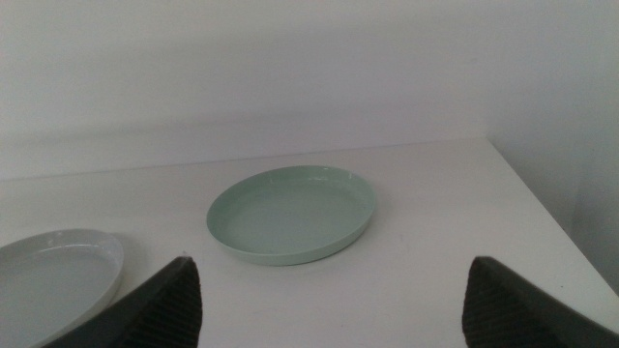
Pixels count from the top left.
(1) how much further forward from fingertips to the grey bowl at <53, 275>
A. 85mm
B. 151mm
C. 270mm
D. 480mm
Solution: C
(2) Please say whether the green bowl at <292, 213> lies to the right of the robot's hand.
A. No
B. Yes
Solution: A
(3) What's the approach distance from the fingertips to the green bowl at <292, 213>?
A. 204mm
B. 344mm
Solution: B
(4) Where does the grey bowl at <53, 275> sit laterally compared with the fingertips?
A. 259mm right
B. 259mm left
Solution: B
